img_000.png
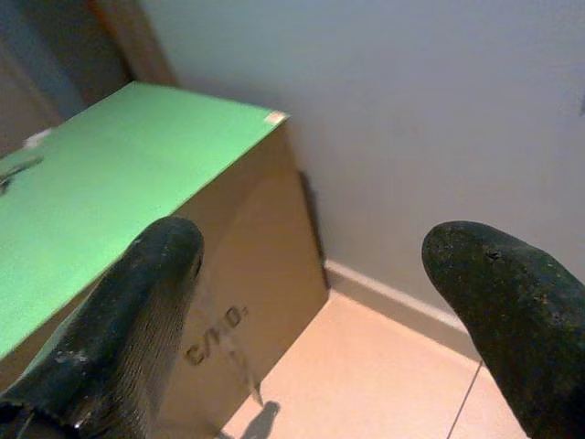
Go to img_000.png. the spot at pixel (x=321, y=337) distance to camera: 82.4 centimetres.
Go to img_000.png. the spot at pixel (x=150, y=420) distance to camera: 7.0 centimetres.
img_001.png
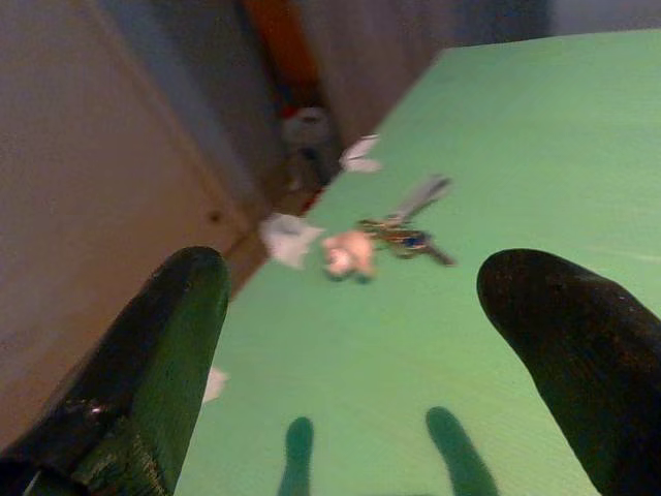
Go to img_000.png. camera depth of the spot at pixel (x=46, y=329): 35.5 centimetres.
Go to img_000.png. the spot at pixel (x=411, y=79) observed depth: 42.5 centimetres.
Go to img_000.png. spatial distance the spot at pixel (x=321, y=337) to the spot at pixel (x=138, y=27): 75.6 centimetres.
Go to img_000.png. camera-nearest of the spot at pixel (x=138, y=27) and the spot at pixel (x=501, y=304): The spot at pixel (x=501, y=304).
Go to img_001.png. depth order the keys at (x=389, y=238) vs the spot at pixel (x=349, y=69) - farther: The spot at pixel (x=349, y=69).
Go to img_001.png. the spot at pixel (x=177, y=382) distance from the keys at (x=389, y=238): 23.6 centimetres.
